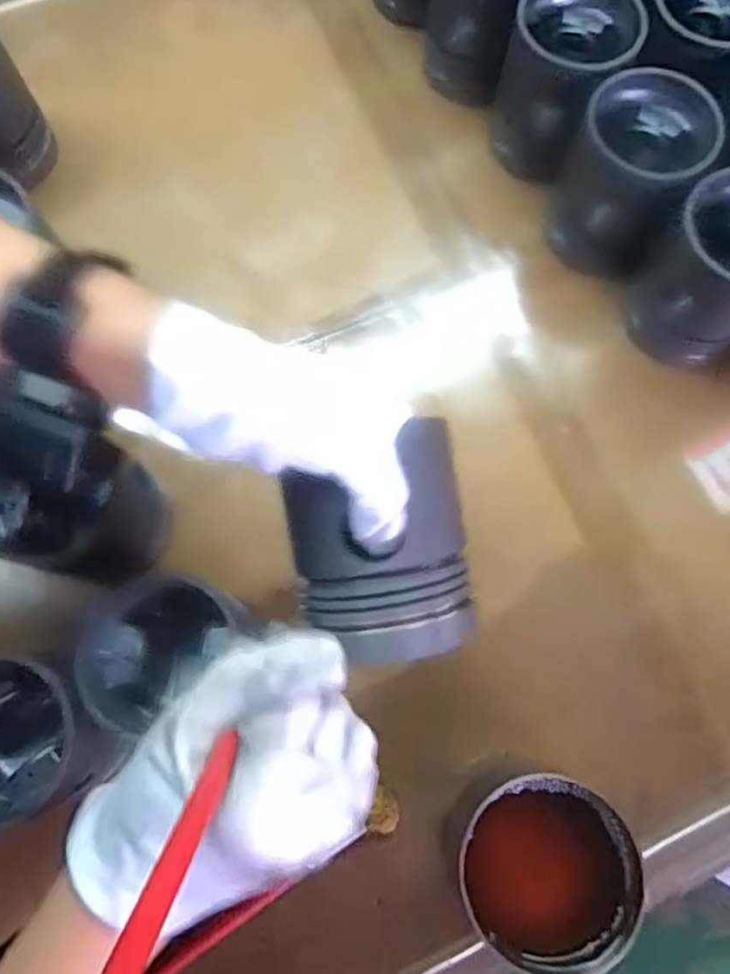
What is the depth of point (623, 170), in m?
0.447
